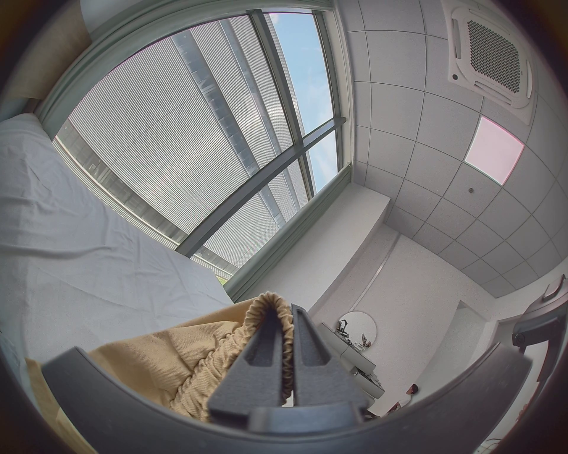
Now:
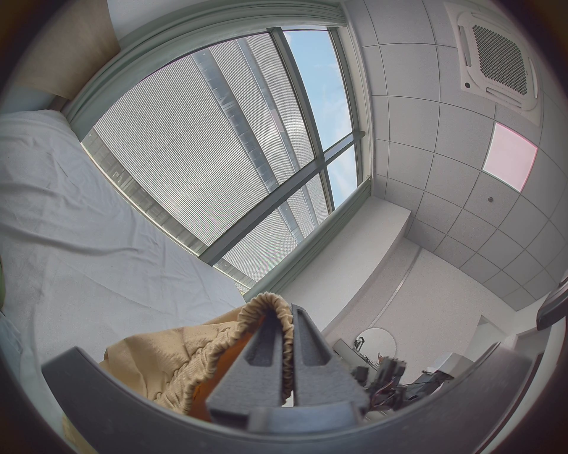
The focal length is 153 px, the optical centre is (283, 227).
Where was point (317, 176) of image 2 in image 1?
[296, 161]
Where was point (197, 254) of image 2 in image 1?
[178, 243]
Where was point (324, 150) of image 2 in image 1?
[303, 135]
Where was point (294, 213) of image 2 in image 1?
[275, 198]
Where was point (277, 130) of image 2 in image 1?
[259, 114]
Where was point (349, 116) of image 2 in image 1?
[331, 102]
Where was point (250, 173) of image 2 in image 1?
[229, 159]
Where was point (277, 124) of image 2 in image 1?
[259, 108]
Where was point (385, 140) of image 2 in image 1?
[369, 127]
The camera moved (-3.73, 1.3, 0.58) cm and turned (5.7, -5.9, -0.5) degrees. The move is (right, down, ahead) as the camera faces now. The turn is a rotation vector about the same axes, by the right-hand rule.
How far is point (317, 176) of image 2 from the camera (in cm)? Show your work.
In image 1: (296, 161)
Lens distortion: small
With the camera's turn undone = (296, 161) rotated by (-5.7, 5.9, 0.5) degrees = (312, 178)
Disparity in x = 312 - 317 = -5 px, too small to triangulate
Depth by eye ≈ 178.1 cm
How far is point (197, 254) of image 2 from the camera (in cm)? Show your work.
In image 1: (178, 243)
Lens distortion: too large to triangulate
Depth by eye ≈ 130.3 cm
